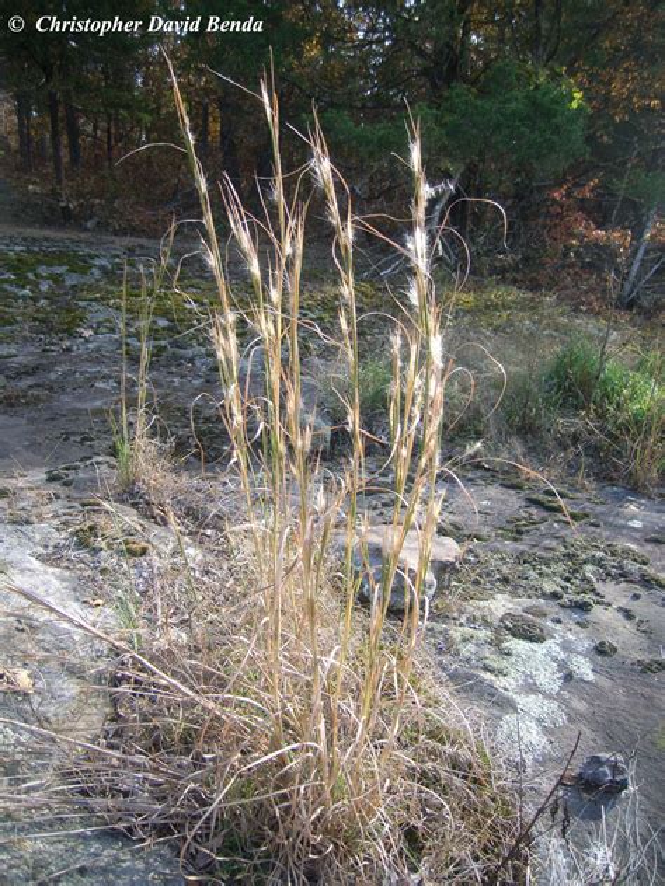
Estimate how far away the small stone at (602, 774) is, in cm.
157.7
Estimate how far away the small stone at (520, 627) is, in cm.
219.9
